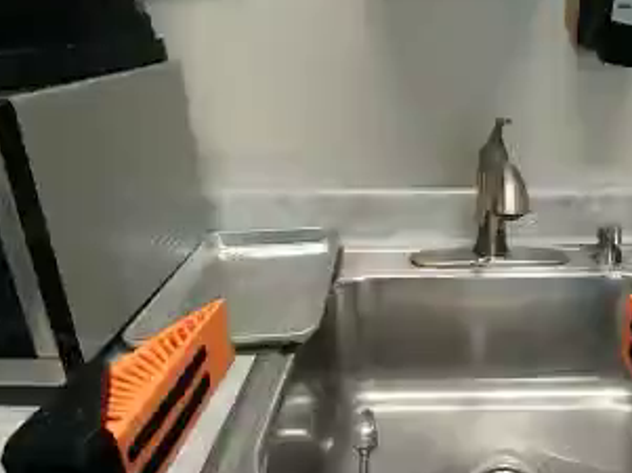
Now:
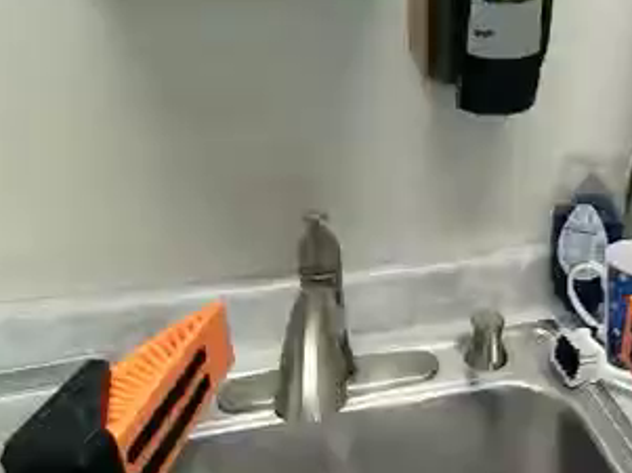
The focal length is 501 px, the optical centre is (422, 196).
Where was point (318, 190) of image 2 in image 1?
[488, 123]
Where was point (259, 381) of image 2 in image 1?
[442, 253]
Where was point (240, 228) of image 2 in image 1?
[432, 147]
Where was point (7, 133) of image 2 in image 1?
[303, 69]
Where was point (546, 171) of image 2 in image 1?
out of view
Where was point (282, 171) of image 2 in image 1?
[466, 107]
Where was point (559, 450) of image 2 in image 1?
out of view
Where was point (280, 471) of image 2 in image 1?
[453, 311]
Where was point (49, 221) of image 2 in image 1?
[315, 131]
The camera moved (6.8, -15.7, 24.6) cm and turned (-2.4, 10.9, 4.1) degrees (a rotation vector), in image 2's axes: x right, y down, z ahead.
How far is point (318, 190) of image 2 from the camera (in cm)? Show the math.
Same point in image 1: (488, 123)
Lens distortion: small
With the camera's turn undone = (488, 123) rotated by (2.4, -10.9, -4.1) degrees = (386, 101)
Parallax in y = 101 − 190 = -89 px
Pixels from centre = 101 − 196 = -95 px
Depth = (focal length × move down − pixels from centre × move ahead) / parallax = (501 × (-15.7) − (-95) × 24.6) / (-89) = (-7865.7 − (-2337)) / (-89) = -5528.7 / (-89) = 62.1 cm
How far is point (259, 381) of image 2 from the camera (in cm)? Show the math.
Same point in image 1: (442, 253)
Lens distortion: small
With the camera's turn undone = (442, 253) rotated by (2.4, -10.9, -4.1) degrees = (350, 234)
Parallax in y = 234 − 381 = -147 px
Pixels from centre = 234 − 196 = 38 px
Depth = (focal length × move down − pixels from centre × move ahead) / parallax = (501 × (-15.7) − 38 × 24.6) / (-147) = (-7865.7 − 934.8) / (-147) = -8800.5 / (-147) = 59.9 cm
